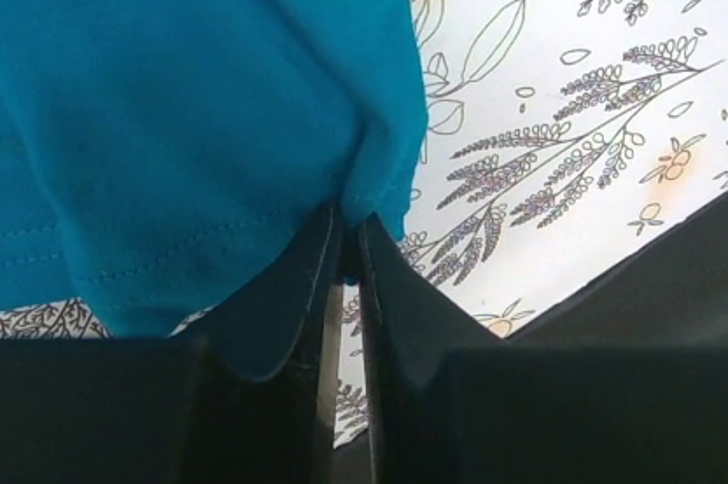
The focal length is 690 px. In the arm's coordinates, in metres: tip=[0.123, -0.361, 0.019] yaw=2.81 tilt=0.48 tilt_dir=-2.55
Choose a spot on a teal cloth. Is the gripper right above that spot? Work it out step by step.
Teal cloth: pixel (111, 44)
Where the gripper would land: (345, 225)
Gap right in the image ≈ -0.041 m
Gap up in the image ≈ 0.045 m
Image right, in the arm's axes = (cos(yaw), sin(yaw)) = (cos(2.81), sin(2.81)) = (-0.946, 0.326)
Image up, in the arm's axes = (-sin(yaw), cos(yaw)) = (-0.326, -0.946)
Move = gap right × image right + gap up × image up = -0.041 × (-0.946, 0.326) + 0.045 × (-0.326, -0.946) = (0.024, -0.056) m
Goal = tip + move = (0.123, -0.361) + (0.024, -0.056) = (0.147, -0.417) m
Length of the move = √(0.024² + (-0.056)²) = 0.061 m
Lined up (within 0.02 m)? 0.061 ≥ 0.02, so no
